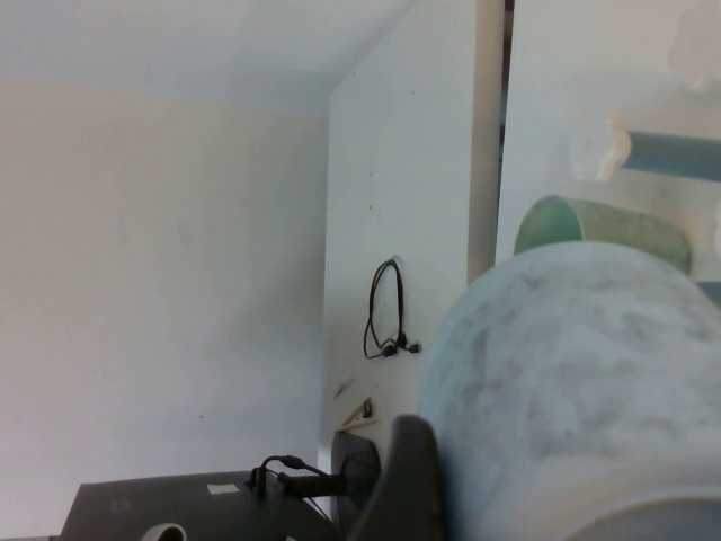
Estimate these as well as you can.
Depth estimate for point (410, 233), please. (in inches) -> It's 35.3 in away.
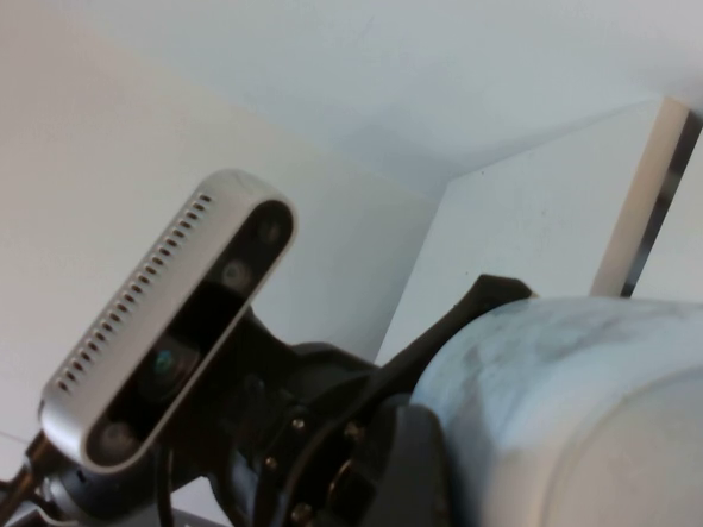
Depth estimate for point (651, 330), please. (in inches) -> It's 3.8 in away.
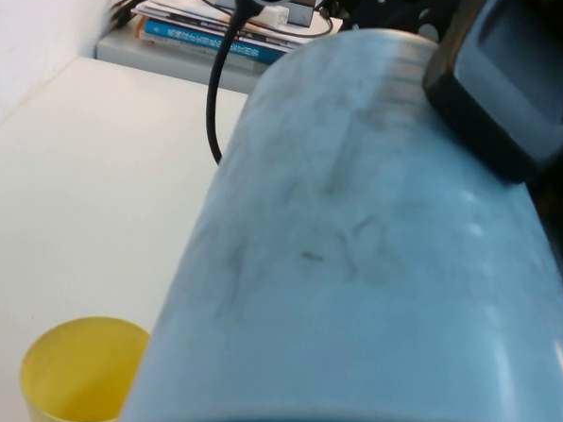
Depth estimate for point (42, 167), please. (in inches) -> It's 28.2 in away.
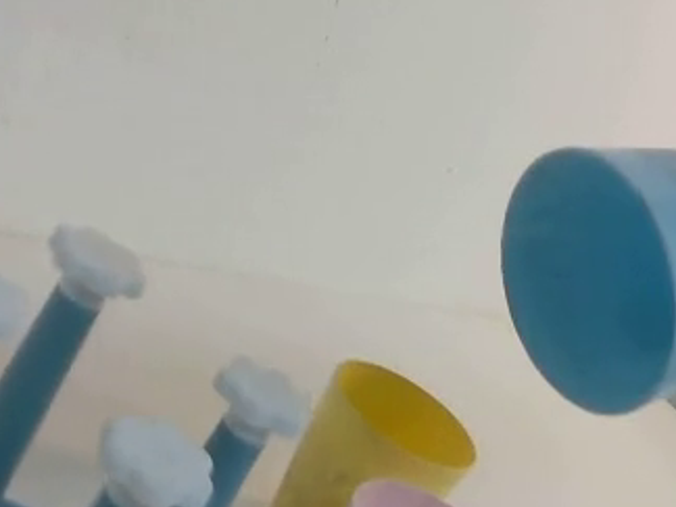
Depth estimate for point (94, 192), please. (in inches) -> It's 29.3 in away.
